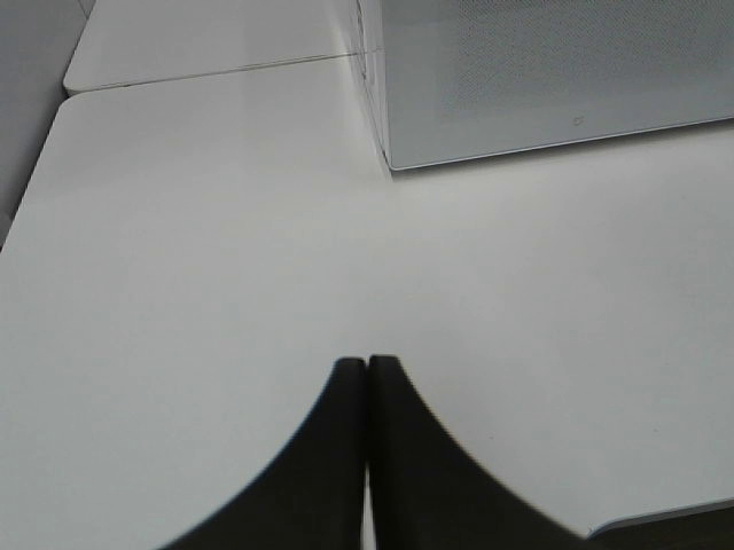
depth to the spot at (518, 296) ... 440 millimetres
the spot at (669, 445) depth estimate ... 355 millimetres
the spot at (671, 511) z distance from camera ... 332 millimetres
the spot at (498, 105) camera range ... 498 millimetres
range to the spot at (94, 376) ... 428 millimetres
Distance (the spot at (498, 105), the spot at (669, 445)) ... 295 millimetres
